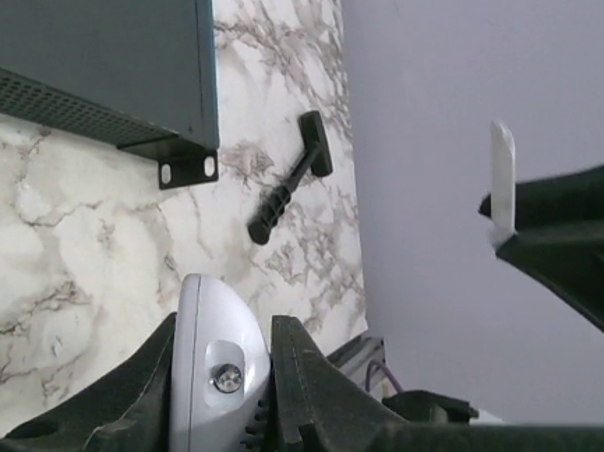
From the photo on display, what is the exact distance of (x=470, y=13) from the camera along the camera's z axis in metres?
0.79

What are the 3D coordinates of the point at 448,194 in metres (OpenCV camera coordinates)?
(0.205, -0.043, 0.790)

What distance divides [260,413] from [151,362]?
24 mm

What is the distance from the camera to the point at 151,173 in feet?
1.11

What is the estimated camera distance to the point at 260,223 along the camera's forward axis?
0.46 metres

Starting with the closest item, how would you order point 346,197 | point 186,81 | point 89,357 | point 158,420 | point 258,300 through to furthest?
1. point 158,420
2. point 89,357
3. point 186,81
4. point 258,300
5. point 346,197

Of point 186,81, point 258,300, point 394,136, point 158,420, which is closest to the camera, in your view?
point 158,420

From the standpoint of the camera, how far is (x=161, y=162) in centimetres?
34.5

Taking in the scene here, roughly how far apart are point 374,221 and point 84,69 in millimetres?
630

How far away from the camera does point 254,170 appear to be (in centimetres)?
48.5

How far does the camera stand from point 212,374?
0.315 feet

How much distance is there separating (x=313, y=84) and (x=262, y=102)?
16.2 cm

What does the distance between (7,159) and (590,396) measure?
2.444ft

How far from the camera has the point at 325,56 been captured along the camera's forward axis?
0.72 metres

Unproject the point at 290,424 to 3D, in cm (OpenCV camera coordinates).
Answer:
(-0.2, 2.9, 7.7)

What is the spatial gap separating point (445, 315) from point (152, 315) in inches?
21.76

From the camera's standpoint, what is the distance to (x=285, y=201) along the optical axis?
0.51 m

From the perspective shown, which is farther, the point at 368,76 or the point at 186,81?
the point at 368,76

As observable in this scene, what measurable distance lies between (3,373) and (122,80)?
14.2 cm

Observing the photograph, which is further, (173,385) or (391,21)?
(391,21)

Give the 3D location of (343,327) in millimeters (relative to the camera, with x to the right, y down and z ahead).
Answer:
(52, 129, 694)

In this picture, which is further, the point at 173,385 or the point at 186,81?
the point at 186,81

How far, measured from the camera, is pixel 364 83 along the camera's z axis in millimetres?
835
